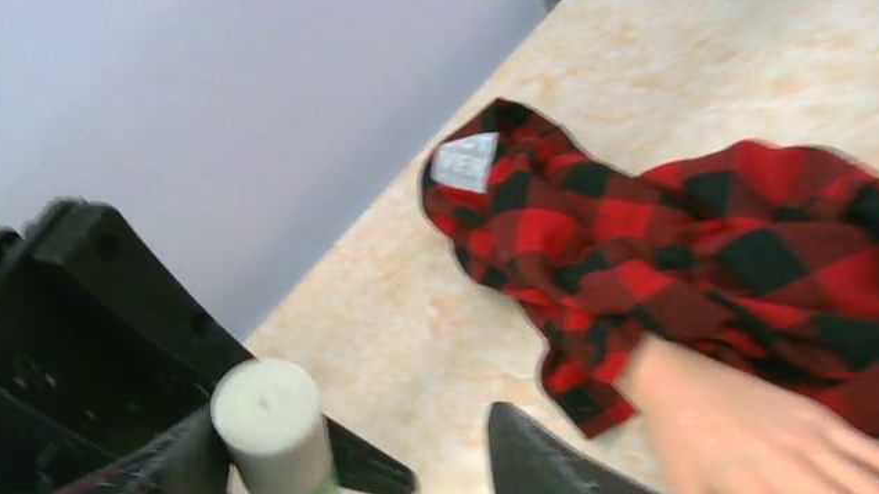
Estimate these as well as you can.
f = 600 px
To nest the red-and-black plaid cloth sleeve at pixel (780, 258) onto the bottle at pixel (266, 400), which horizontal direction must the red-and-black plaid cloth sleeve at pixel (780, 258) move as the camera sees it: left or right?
Left.

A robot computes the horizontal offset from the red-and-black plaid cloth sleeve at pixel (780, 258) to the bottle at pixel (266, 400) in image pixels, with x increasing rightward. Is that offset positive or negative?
Negative.

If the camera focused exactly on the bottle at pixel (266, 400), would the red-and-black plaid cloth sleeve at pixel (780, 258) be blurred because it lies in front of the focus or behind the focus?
Behind the focus.

